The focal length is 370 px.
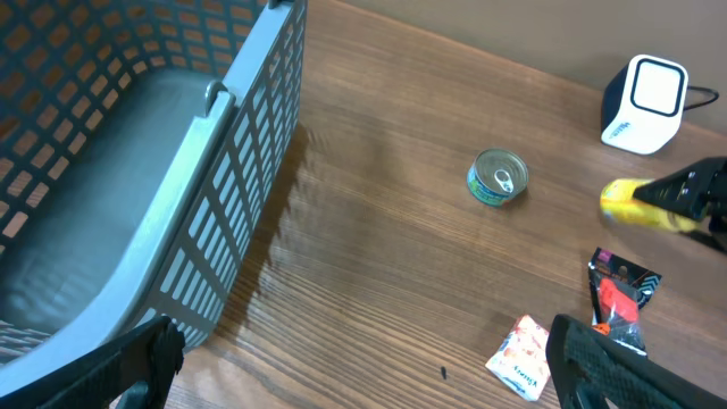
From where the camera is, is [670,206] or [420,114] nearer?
[670,206]

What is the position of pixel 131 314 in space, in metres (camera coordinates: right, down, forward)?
(-0.090, 0.042, 0.141)

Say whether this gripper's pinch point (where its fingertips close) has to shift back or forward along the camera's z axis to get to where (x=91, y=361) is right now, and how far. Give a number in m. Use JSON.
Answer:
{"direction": "back", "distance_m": 0.026}

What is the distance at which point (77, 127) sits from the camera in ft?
1.40

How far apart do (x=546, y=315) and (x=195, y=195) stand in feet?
1.40

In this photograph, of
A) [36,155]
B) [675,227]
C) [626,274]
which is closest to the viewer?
[36,155]

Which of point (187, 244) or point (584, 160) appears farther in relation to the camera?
point (584, 160)

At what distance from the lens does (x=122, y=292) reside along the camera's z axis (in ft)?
0.47

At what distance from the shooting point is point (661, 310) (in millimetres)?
459

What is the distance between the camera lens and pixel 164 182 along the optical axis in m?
0.17

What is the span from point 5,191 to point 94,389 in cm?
42.8

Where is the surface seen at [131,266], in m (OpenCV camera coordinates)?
(-0.094, 0.025, 0.147)

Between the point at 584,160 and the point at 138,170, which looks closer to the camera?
the point at 138,170

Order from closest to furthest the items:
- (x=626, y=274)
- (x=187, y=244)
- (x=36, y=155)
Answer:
1. (x=187, y=244)
2. (x=36, y=155)
3. (x=626, y=274)

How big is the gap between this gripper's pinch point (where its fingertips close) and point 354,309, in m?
0.34

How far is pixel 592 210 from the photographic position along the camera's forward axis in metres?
0.52

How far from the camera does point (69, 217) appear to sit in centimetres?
40.6

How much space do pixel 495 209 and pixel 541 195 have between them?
7.7cm

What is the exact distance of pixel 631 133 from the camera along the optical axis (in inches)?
21.64

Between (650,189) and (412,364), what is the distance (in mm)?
335

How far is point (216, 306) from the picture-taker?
340 millimetres

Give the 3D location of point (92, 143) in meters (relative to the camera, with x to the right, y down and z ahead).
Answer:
(-0.332, -0.075, 0.444)

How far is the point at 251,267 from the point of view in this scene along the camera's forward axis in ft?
1.43

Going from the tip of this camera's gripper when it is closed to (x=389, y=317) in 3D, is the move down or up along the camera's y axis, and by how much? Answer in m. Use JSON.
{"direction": "down", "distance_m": 0.095}

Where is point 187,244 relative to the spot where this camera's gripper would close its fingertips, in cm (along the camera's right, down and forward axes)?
(-10.6, -1.0, 12.7)

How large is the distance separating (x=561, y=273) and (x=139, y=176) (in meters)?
0.54

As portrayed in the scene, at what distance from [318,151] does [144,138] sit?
222 mm
